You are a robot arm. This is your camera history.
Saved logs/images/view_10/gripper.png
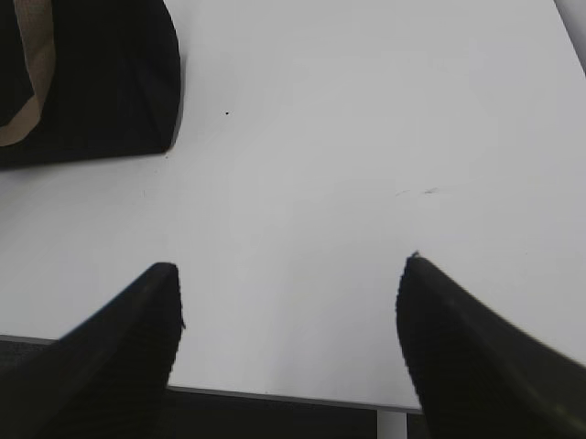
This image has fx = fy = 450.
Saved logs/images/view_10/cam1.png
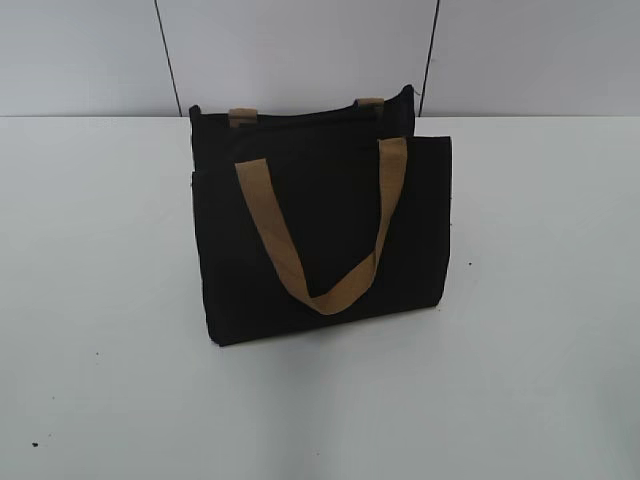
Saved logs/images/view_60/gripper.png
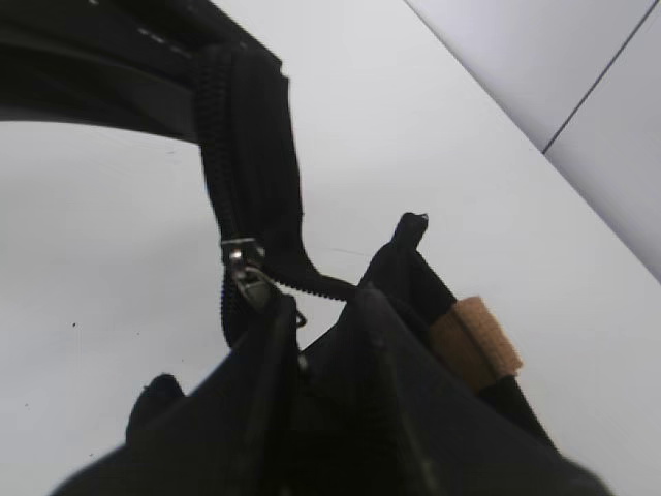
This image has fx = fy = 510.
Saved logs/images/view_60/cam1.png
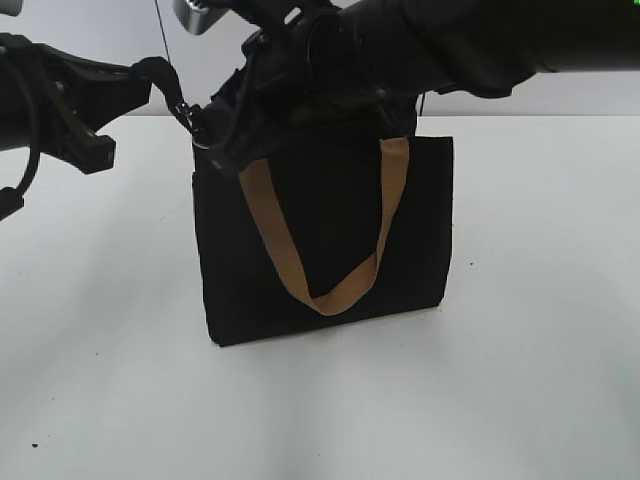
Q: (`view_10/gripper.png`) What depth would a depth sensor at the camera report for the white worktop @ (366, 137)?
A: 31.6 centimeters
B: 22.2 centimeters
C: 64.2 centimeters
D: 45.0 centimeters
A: D
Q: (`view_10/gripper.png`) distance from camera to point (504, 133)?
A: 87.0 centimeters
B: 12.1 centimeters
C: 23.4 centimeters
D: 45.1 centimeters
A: D
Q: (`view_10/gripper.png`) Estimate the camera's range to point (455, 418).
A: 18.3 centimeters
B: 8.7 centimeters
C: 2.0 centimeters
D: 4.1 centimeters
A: B
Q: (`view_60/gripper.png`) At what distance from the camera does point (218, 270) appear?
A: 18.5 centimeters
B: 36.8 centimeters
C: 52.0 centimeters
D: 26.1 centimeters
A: B
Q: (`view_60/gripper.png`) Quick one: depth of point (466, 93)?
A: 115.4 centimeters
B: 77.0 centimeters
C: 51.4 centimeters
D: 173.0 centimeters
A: C
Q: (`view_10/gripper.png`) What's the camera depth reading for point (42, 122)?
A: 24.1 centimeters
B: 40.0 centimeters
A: B
